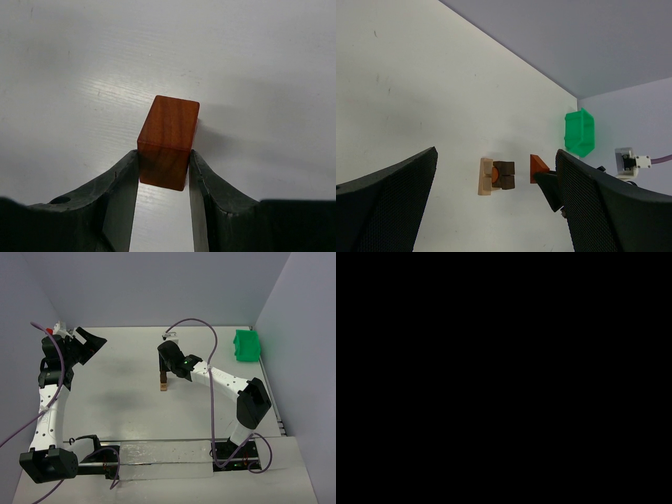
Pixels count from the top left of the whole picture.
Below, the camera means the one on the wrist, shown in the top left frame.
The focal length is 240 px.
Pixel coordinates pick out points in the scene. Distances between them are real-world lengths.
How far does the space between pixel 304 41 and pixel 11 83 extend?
39.6cm

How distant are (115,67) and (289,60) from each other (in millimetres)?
220

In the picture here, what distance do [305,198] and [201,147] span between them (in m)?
0.137

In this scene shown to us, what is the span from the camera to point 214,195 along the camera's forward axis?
0.081 m

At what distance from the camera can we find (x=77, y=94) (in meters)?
0.334

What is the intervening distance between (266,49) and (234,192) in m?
0.259

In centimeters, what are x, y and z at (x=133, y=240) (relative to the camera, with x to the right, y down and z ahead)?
(-4.5, 14.9, 31.6)

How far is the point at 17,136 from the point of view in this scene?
348mm

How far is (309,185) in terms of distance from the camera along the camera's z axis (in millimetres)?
282

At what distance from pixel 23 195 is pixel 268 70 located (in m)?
0.371

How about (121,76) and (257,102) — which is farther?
(121,76)

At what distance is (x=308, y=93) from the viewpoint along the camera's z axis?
0.285 metres

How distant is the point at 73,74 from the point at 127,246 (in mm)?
279

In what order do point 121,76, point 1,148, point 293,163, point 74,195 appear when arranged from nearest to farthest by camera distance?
1. point 74,195
2. point 293,163
3. point 121,76
4. point 1,148

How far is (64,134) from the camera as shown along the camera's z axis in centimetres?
33.6

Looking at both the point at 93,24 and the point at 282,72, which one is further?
the point at 93,24

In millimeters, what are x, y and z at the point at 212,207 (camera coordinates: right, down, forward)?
(12, 23, 67)

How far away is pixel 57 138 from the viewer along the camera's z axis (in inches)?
13.28

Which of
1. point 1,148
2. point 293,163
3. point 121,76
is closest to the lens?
point 293,163

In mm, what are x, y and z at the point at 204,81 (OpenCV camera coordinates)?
(47, -56, 306)

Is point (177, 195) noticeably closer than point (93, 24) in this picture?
Yes

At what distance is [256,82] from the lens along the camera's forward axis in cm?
29.5

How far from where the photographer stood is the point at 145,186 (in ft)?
1.034
